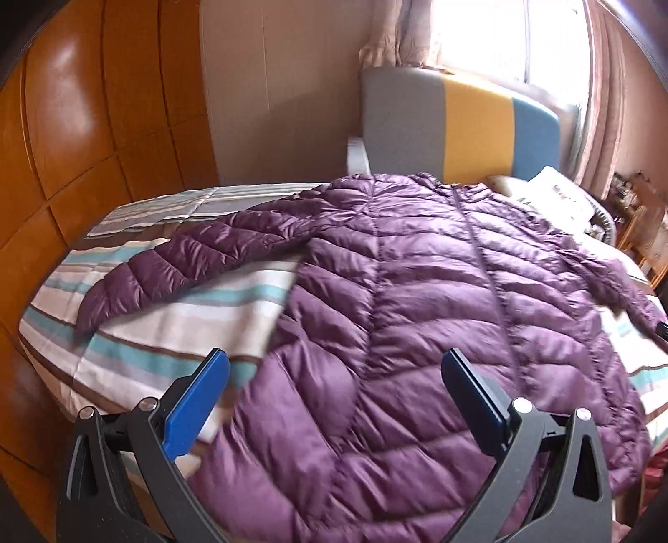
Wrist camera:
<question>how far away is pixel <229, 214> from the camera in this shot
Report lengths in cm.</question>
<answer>39.5 cm.</answer>
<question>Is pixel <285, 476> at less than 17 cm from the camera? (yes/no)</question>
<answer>Yes.</answer>
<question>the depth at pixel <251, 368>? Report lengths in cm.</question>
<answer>19.9 cm.</answer>
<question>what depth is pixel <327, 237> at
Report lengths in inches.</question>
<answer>12.3 in.</answer>
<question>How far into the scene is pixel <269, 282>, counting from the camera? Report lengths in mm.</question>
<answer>287 mm.</answer>
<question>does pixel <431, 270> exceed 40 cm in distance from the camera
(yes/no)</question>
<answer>No.</answer>
